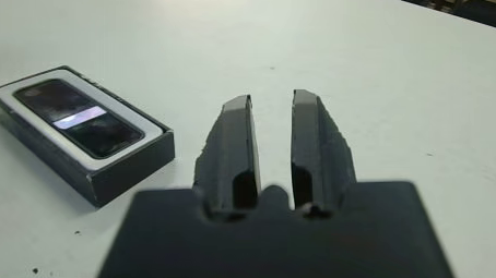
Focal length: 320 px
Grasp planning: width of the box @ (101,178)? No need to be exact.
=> That'd be about 5 centimeters.
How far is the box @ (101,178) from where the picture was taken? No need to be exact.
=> 15 centimeters.
